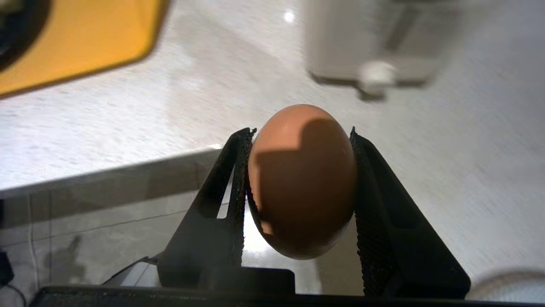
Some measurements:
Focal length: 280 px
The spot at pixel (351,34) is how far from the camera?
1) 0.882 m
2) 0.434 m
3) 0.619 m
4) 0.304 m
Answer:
4)
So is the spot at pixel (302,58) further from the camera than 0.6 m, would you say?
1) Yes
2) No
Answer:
2)
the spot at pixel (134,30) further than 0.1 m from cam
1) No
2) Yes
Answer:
2)
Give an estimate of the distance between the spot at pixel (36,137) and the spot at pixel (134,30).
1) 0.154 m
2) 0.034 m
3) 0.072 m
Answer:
1)
